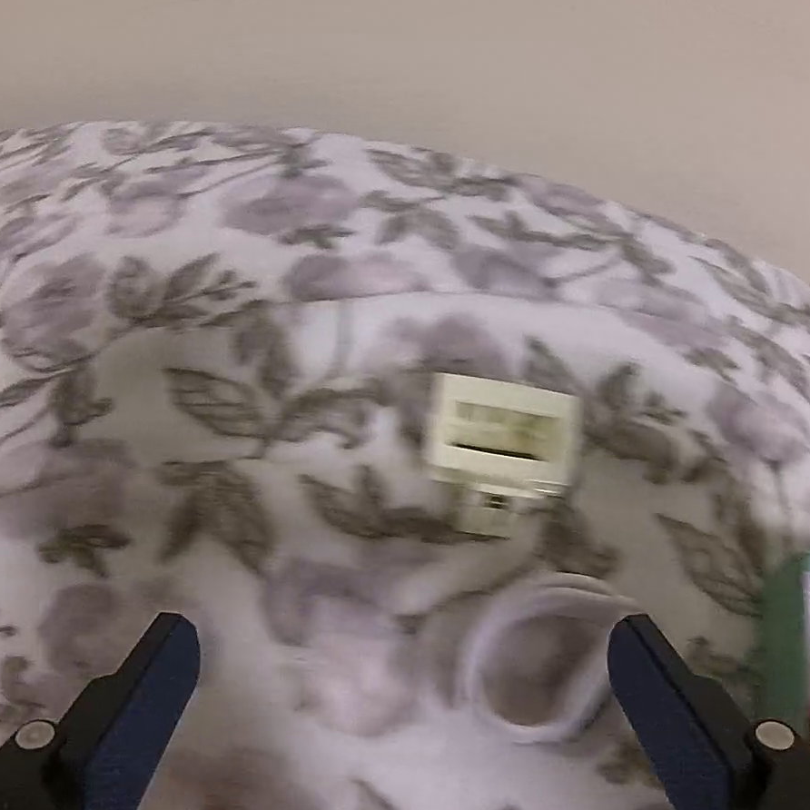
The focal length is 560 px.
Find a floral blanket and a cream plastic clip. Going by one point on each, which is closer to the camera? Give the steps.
Floral blanket: at (51, 388), depth ≈ 21.2 cm
Cream plastic clip: at (505, 440), depth ≈ 19.0 cm
Depths: 19.0 < 21.2
Closer: cream plastic clip
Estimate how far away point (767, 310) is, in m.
0.279
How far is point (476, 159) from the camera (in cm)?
32.6
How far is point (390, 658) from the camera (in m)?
0.174
